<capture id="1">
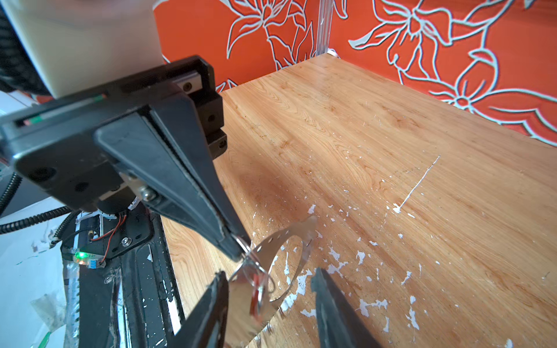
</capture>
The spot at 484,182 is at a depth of 34.8 cm.
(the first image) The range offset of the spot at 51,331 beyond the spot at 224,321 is 16.3 cm.
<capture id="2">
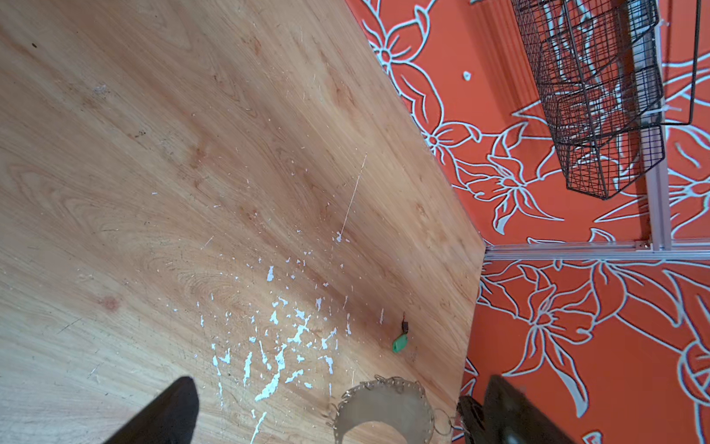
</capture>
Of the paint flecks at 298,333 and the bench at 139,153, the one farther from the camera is the paint flecks.
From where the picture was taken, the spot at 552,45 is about 51.8 cm away.
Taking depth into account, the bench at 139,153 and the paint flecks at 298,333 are 29.2 cm apart.
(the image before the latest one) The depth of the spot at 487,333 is 22.1 cm.
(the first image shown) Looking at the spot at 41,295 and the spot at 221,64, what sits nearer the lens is the spot at 41,295.
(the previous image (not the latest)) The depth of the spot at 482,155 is 38.8 cm.
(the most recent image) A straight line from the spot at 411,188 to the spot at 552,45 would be 33.3 cm long.
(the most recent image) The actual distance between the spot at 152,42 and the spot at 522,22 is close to 54.4 cm.
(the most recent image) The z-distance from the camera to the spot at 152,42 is 31.4 cm.
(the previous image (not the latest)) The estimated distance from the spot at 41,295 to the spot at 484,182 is 72.8 cm.
